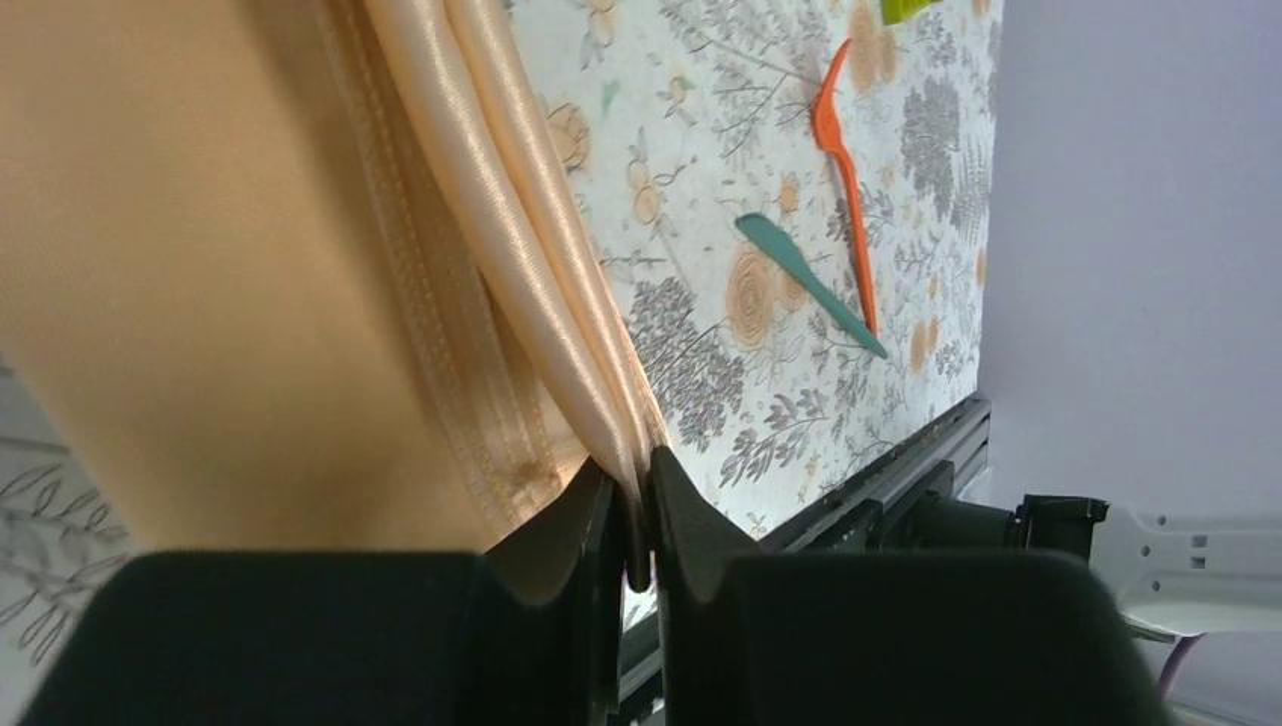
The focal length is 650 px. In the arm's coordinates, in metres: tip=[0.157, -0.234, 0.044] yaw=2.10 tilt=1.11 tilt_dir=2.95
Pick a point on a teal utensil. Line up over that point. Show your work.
Teal utensil: pixel (755, 226)
Going straight down, the gripper lands at: (524, 429)
Error right in the picture ≈ 0.122 m
Error up in the picture ≈ 0.061 m
Picture right, in the arm's axes = (cos(yaw), sin(yaw)) = (cos(2.10), sin(2.10)) = (-0.505, 0.863)
Picture up, in the arm's axes = (-sin(yaw), cos(yaw)) = (-0.863, -0.505)
Move = error right · picture right + error up · picture up = 0.122 · (-0.505, 0.863) + 0.061 · (-0.863, -0.505) = (-0.114, 0.074) m
Goal = tip + move = (0.157, -0.234) + (-0.114, 0.074) = (0.043, -0.160) m
Length of the move = √((-0.114)² + 0.074²) = 0.136 m
Already lined up (within 0.02 m)? 0.136 ≥ 0.02, so no
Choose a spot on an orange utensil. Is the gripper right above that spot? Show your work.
Orange utensil: pixel (826, 112)
Going straight down, the gripper lands at: (524, 429)
Error right in the picture ≈ 0.186 m
Error up in the picture ≈ 0.117 m
Picture right, in the arm's axes = (cos(yaw), sin(yaw)) = (cos(2.10), sin(2.10)) = (-0.505, 0.863)
Picture up, in the arm's axes = (-sin(yaw), cos(yaw)) = (-0.863, -0.505)
Move = error right · picture right + error up · picture up = 0.186 · (-0.505, 0.863) + 0.117 · (-0.863, -0.505) = (-0.195, 0.101) m
Goal = tip + move = (0.157, -0.234) + (-0.195, 0.101) = (-0.038, -0.133) m
Length of the move = √((-0.195)² + 0.101²) = 0.220 m
Lined up (within 0.02 m)? 0.220 ≥ 0.02, so no
